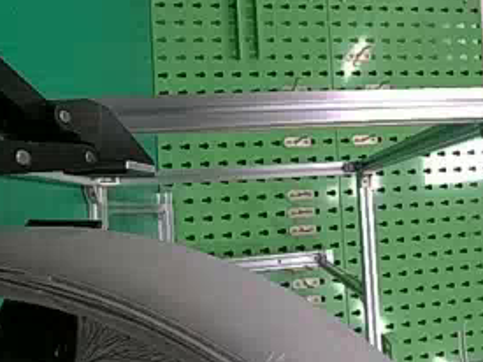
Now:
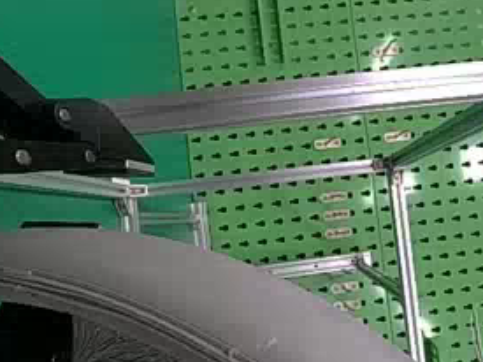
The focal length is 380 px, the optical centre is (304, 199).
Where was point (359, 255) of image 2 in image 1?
[322, 253]
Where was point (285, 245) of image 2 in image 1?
[250, 239]
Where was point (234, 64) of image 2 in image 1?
[209, 55]
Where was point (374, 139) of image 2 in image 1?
[343, 141]
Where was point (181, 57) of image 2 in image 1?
[154, 43]
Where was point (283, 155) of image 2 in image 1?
[253, 150]
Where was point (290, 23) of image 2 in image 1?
[267, 20]
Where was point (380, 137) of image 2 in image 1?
[348, 140]
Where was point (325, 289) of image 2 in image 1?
[287, 284]
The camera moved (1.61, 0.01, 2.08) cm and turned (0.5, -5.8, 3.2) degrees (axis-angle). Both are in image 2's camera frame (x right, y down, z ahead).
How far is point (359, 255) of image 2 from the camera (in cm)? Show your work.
In image 1: (322, 253)
Lens distortion: small
Without the rotation = (322, 253) rotated by (-0.5, 5.8, -3.2) degrees = (364, 255)
Parallax in x = 364 − 359 = 5 px, too small to triangulate
Estimated depth ≈ 99.8 cm
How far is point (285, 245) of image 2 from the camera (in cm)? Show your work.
In image 1: (250, 239)
Lens distortion: small
Without the rotation = (250, 239) rotated by (-0.5, 5.8, -3.2) degrees = (291, 244)
Parallax in x = 291 − 285 = 6 px, too small to triangulate
Estimated depth ≈ 101.7 cm
